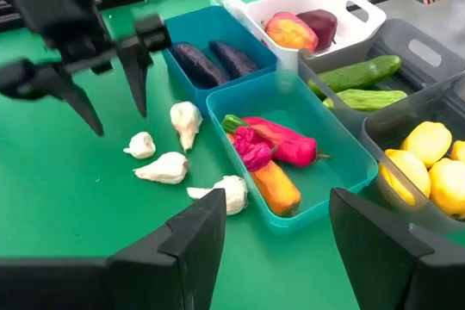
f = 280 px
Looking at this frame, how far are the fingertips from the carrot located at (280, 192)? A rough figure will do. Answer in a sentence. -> The carrot located at (280, 192) sits 20 centimeters from the gripper's fingertips.
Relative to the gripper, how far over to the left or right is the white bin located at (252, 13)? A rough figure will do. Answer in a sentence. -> The side offset from the fingertips to the white bin located at (252, 13) works out to 1 centimeter to the left.
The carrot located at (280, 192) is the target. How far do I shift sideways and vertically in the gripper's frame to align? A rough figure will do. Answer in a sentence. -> The in-plane displacement from the gripper axis to the carrot located at (280, 192) amounts to 2 centimeters right and 9 centimeters down.
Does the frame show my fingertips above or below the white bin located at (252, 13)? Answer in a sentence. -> In the frame, the fingertips are below the white bin located at (252, 13).
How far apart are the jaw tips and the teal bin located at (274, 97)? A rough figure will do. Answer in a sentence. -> The separation between the fingertips and the teal bin located at (274, 97) measures 31 centimeters.
